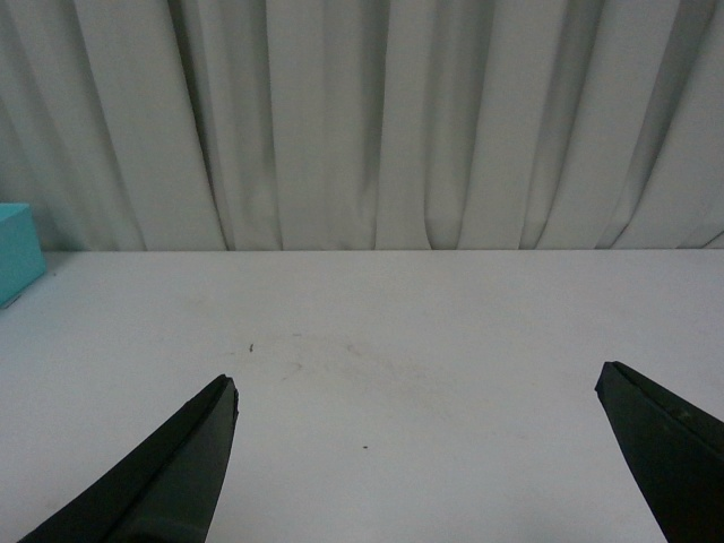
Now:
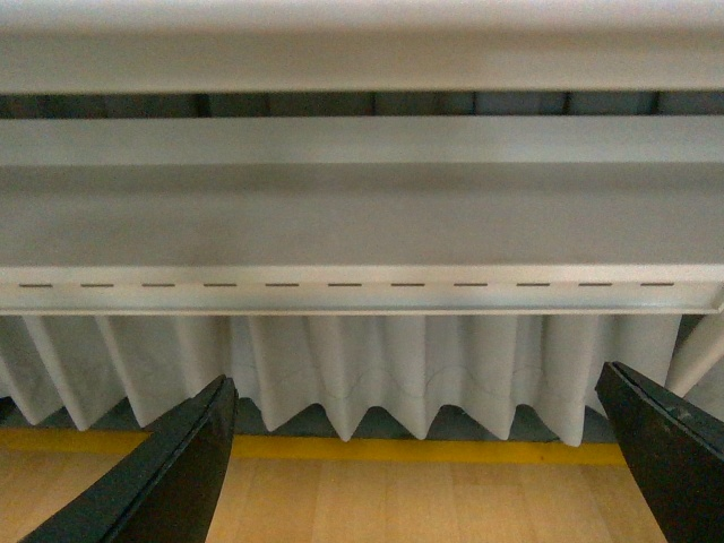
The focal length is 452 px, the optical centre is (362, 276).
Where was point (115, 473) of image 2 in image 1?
on the gripper
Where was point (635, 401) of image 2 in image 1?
on the gripper
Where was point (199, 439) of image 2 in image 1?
on the gripper
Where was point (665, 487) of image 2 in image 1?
on the gripper
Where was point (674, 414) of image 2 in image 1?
on the gripper
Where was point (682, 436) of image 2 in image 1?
on the gripper
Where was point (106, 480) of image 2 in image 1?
on the gripper
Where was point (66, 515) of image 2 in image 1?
on the gripper
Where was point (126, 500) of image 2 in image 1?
on the gripper
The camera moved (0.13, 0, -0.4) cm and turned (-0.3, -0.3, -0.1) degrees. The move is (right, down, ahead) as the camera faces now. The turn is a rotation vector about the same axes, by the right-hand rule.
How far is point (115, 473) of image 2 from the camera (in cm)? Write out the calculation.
Match in image 1: it moves with the camera, so can't triangulate
Estimated depth ≈ 7.0 cm
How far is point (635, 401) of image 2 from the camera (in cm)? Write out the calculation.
Match in image 1: it moves with the camera, so can't triangulate
Estimated depth ≈ 8.7 cm
